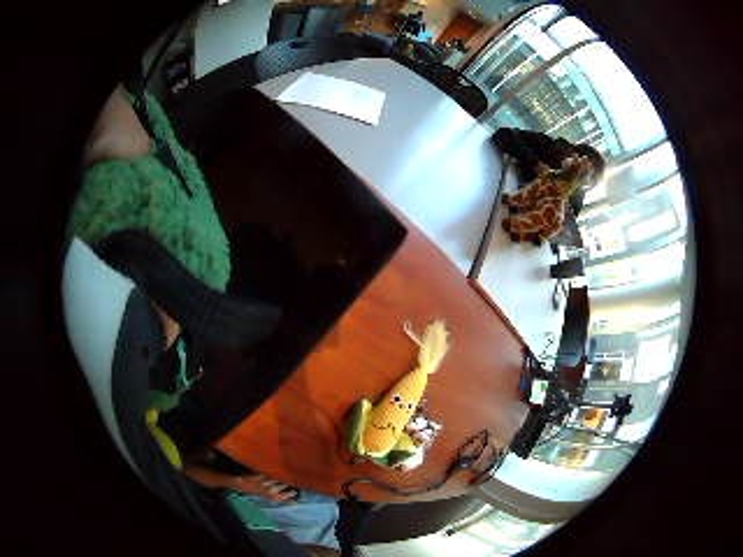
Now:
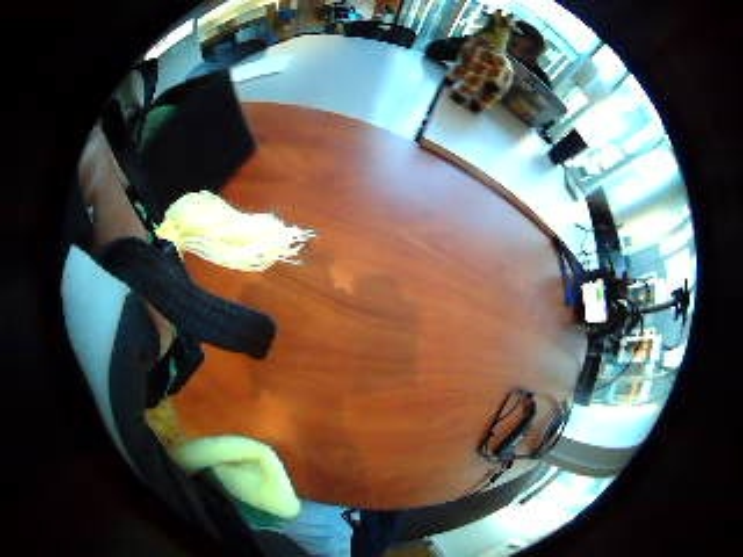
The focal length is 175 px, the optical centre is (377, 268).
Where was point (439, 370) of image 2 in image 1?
[441, 422]
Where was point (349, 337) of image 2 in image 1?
hidden
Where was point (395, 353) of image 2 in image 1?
[426, 414]
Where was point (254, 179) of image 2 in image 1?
[368, 296]
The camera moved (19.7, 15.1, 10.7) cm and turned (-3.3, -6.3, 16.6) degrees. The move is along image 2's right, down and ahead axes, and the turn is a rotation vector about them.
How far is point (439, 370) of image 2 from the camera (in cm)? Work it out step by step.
Match in image 1: (441, 422)
Lens distortion: too large to triangulate
Depth ≈ 18.8 cm
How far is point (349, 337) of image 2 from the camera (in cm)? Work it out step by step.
Match in image 1: hidden, so can't triangulate
Depth ≈ 17.9 cm
